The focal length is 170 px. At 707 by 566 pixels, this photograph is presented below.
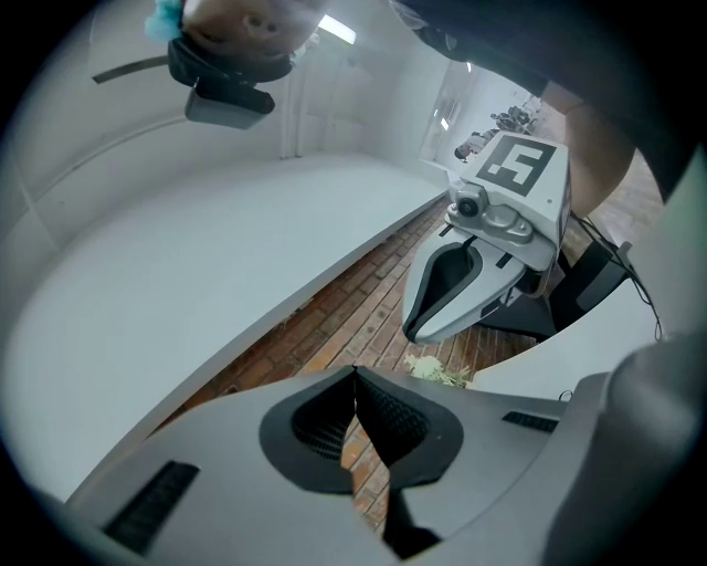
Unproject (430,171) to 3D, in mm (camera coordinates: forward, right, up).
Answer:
(2180, 1188, 1738)

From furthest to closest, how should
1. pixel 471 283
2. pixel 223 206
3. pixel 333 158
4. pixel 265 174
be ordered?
pixel 333 158 > pixel 265 174 > pixel 223 206 > pixel 471 283

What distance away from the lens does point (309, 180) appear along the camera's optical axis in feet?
3.43

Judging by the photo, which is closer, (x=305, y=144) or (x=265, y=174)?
(x=265, y=174)

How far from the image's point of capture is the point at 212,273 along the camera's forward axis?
1.389ft

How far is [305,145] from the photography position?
5.514 feet

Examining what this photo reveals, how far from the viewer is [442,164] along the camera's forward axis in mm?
3509

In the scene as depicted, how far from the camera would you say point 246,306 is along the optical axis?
1.284 feet

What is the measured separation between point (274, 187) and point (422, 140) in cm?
255.4

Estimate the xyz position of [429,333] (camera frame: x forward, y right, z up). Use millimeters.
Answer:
(115, 56, -37)

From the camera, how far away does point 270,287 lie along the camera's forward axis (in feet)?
1.46

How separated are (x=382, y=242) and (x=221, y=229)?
32.09 inches

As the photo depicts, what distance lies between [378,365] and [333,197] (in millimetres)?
907

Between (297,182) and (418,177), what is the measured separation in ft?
6.23

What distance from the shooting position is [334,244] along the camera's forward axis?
63.0cm

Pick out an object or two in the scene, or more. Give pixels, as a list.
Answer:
- thin cable (644, 291)

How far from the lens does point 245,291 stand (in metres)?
0.42

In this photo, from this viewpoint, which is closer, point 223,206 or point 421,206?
point 223,206
